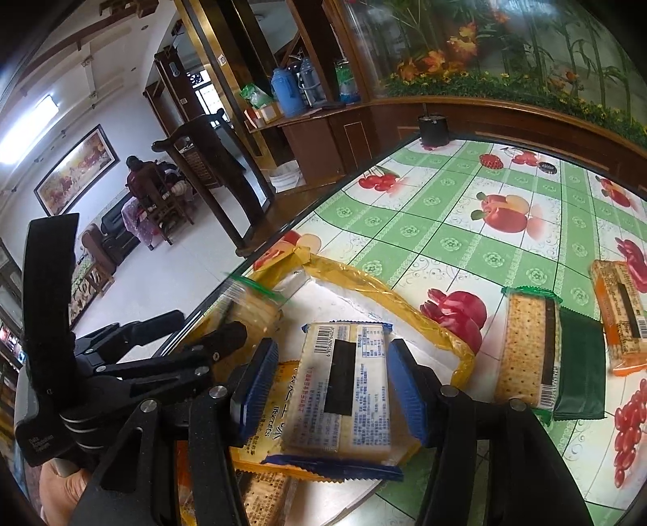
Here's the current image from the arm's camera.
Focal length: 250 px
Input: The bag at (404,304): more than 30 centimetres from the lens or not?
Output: No
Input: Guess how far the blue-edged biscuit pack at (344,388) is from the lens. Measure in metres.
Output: I'd estimate 0.127 metres.
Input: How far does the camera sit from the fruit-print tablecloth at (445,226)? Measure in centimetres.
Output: Roughly 25.4 centimetres from the viewpoint.
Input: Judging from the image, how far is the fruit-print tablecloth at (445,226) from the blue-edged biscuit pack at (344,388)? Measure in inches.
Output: Approximately 8.3 inches.
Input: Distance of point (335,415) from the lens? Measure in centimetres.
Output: The depth is 11.2 centimetres.
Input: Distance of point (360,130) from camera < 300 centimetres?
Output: Yes
